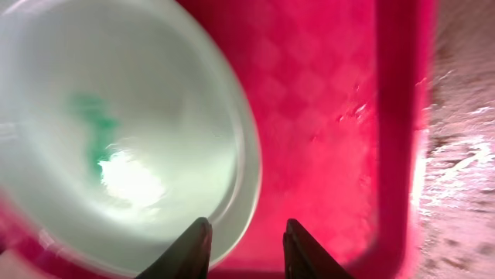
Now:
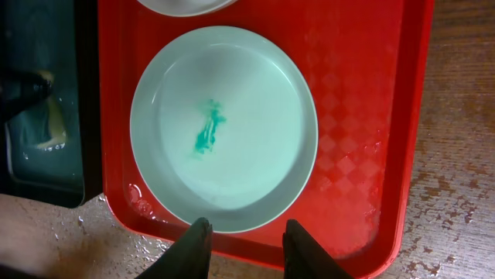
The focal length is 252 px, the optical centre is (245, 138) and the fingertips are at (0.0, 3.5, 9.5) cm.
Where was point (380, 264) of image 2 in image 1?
[390, 274]
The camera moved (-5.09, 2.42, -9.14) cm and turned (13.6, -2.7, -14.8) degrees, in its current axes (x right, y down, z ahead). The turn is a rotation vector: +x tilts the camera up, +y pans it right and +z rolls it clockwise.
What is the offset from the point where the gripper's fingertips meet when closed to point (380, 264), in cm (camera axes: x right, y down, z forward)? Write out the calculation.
In image 1: (390, 274)
Lens distortion: small
With the camera's turn undone = (390, 274) rotated by (-13.6, 2.7, 14.8) degrees = (380, 416)
Parallax in y = 416 - 264 = 152 px
Pixels from centre = 416 - 138 = 278 px
Depth = (focal length × move down - pixels from centre × move ahead) / parallax = (252 × 2.42 - 278 × (-9.14)) / 152 = (609.84 - (-2540.92)) / 152 = 3150.76 / 152 = 20.7 cm
Right of the camera ≈ 11.2 cm
Down from the camera ≈ 10.5 cm
From the fingertips = (right, down, depth) - fingertips = (11.2, 10.5, 20.7) - (0.0, 3.5, 9.5) = (11.2, 7.0, 11.2) cm
Between the fingers? no
